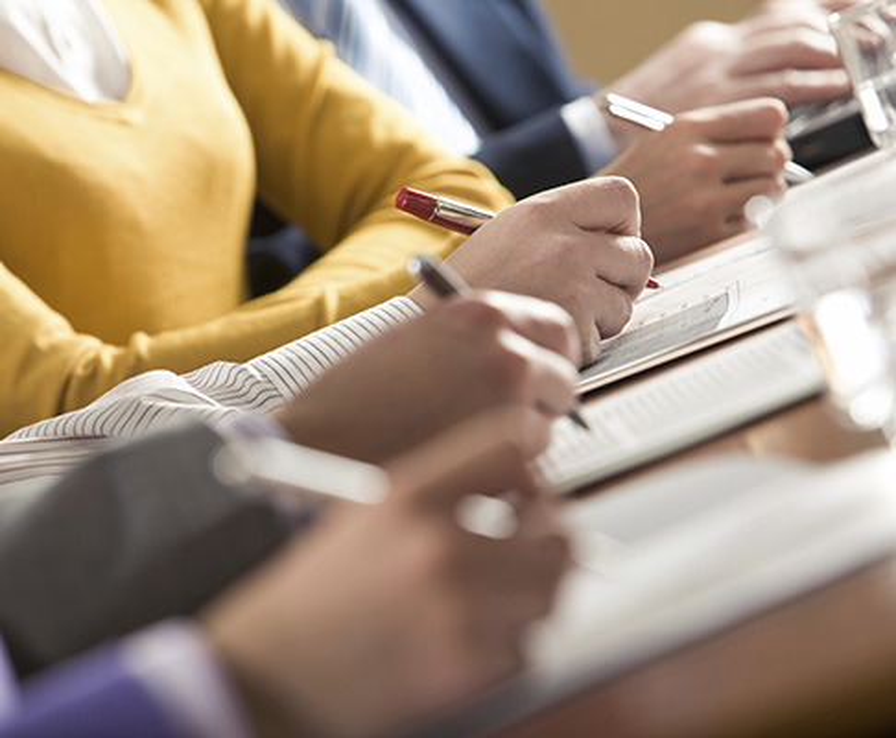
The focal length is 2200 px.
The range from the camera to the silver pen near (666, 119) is 136 centimeters.
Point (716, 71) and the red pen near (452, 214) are 39 centimeters apart.
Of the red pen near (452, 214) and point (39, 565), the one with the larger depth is the red pen near (452, 214).
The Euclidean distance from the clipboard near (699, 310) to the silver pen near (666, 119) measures 33 centimeters.
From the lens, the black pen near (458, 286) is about 91 centimeters away.
